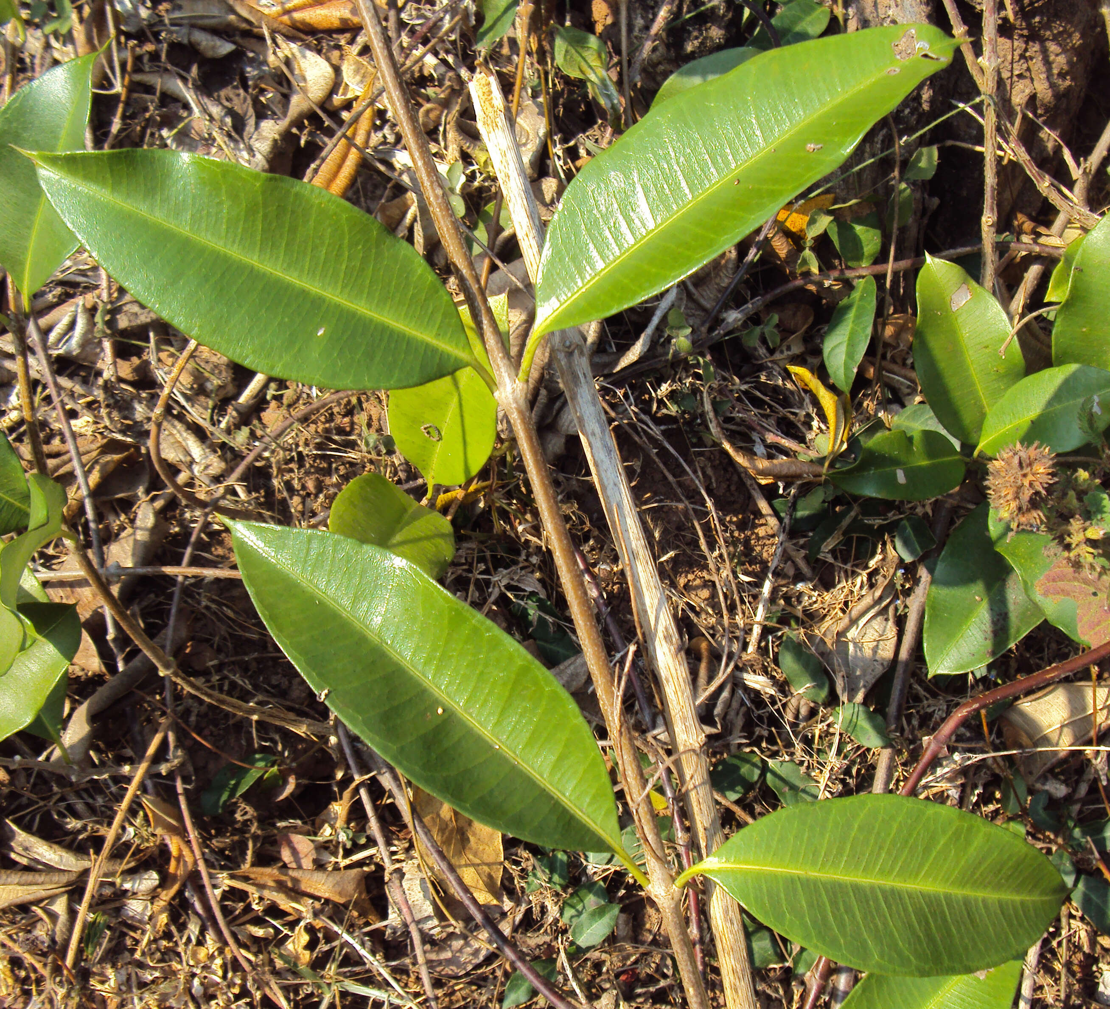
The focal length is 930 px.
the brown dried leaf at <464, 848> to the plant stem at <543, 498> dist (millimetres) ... 136
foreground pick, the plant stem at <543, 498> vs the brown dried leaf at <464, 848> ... plant stem
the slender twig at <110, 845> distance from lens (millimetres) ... 308
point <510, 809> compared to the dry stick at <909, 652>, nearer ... point <510, 809>
